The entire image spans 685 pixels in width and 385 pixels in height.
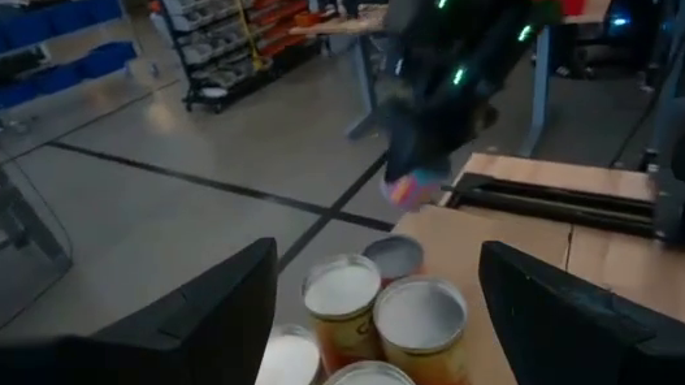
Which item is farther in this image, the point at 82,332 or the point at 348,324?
the point at 82,332

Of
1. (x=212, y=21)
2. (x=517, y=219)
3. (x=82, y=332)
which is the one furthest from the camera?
(x=212, y=21)

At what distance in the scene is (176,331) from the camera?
0.061 m

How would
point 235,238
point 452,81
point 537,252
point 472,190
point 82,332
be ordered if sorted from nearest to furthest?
point 452,81, point 537,252, point 472,190, point 82,332, point 235,238

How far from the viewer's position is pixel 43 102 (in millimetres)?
5001

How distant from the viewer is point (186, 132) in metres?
3.707

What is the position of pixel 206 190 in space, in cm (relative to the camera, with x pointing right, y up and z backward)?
(-89.9, 1.3, -279.0)

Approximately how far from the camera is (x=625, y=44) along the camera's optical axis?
3.013m

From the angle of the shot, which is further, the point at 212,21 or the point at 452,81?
the point at 212,21

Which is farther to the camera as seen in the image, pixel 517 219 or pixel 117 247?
pixel 117 247

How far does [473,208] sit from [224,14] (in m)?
3.967

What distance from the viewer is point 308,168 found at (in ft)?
9.147

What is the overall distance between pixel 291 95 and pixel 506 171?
3342mm

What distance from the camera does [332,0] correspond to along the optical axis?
115.52 inches

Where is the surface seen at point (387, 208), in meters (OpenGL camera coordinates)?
(0.245, -0.087, -2.260)

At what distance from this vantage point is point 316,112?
3.534 m

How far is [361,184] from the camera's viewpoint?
2.502m

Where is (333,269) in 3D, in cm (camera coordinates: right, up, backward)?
(-0.8, -6.6, -36.3)

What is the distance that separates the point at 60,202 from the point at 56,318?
51.38 inches

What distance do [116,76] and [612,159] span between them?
18.792ft

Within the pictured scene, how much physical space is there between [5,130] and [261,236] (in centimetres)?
406.0

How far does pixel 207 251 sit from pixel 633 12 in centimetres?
320.1

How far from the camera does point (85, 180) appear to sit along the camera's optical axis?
128.38 inches
